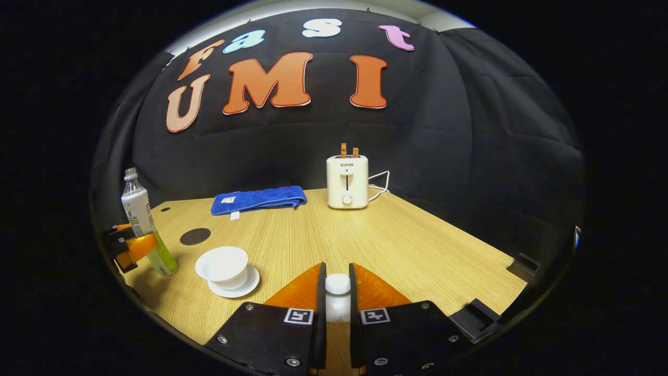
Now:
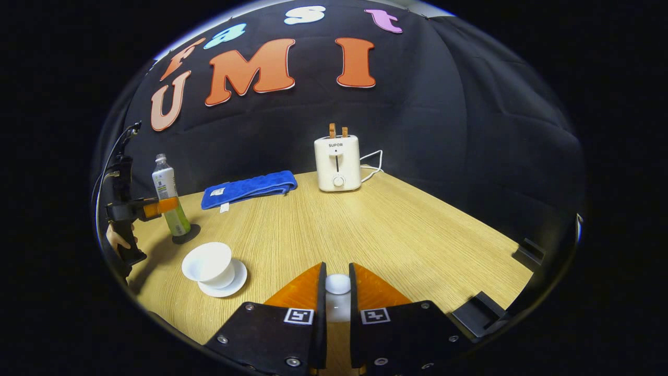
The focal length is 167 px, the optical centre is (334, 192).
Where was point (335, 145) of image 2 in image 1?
[346, 165]
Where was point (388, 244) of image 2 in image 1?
[391, 258]
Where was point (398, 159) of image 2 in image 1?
[404, 180]
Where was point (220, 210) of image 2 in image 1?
[230, 218]
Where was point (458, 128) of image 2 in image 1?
[463, 149]
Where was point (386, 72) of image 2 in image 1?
[397, 92]
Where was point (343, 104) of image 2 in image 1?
[354, 124]
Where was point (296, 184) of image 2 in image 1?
[305, 199]
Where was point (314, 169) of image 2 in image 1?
[324, 186]
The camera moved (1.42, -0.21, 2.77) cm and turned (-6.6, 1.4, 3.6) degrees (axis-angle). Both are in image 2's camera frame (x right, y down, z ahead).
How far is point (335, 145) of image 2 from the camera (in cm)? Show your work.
In image 1: (346, 165)
Lens distortion: too large to triangulate
Estimated depth ≈ 44.6 cm
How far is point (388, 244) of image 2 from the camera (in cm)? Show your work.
In image 1: (391, 258)
Lens distortion: too large to triangulate
Estimated depth ≈ 25.9 cm
